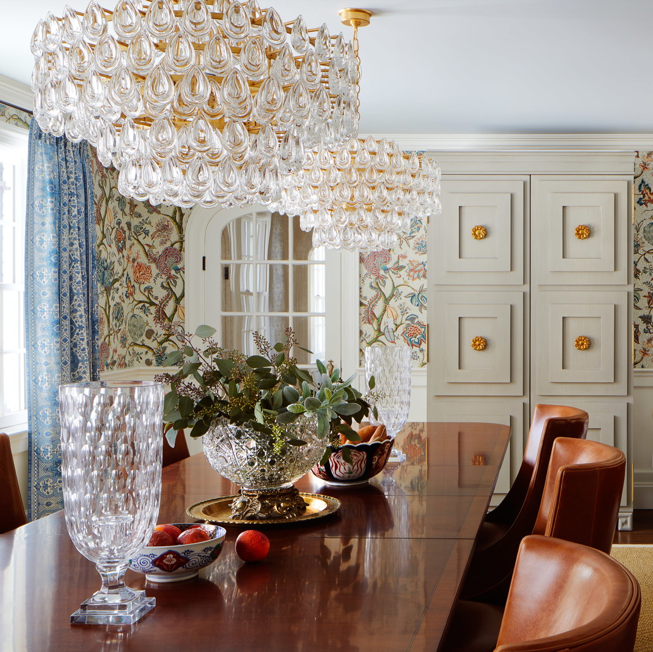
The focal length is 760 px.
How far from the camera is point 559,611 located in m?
1.03

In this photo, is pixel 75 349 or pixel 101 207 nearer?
pixel 75 349

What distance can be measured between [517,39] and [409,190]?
821 mm

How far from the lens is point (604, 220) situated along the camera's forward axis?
4.52 meters

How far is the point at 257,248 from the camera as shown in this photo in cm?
522

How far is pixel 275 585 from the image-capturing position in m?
1.29

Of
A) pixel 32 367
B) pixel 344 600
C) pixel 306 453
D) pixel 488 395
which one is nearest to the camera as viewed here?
pixel 344 600

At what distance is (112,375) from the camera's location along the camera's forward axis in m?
4.83

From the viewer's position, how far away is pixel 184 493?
80.4 inches

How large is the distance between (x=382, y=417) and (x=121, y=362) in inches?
115

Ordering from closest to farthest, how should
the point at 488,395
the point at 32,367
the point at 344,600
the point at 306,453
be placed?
1. the point at 344,600
2. the point at 306,453
3. the point at 32,367
4. the point at 488,395

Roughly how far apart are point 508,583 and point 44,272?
2.73 meters

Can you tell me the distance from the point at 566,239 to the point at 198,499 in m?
3.29

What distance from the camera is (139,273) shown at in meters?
5.16

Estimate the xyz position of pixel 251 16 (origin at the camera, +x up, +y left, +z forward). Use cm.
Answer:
(73, 18, 179)

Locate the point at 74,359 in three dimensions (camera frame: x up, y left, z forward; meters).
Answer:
(-0.18, 1.32, 3.99)

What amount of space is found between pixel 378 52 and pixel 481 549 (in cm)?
211

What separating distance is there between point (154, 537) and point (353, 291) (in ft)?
12.7

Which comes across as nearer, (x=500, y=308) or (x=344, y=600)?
(x=344, y=600)

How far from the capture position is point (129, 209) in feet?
16.8

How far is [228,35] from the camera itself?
1.71m

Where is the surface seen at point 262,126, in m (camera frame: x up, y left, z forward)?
(0.48, 0.16, 1.84)

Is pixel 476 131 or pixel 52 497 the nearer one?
pixel 52 497
